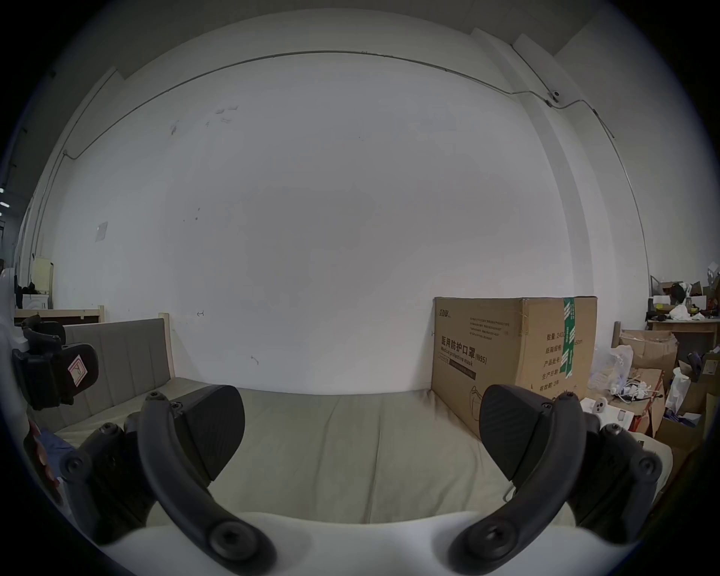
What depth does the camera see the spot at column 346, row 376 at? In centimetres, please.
99.7 cm
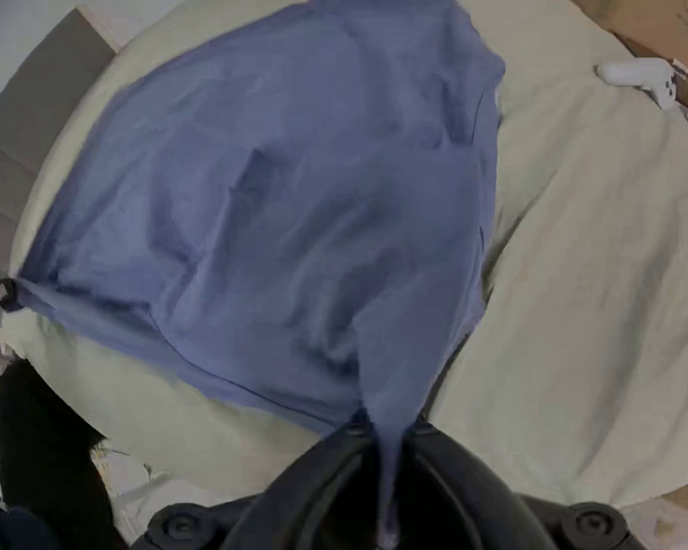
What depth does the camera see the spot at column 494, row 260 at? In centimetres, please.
14.8 cm
